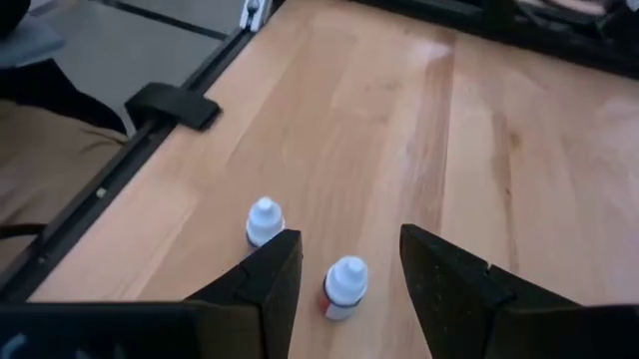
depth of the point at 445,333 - 3.0 inches
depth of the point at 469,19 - 13.5 inches
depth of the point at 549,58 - 13.4 inches
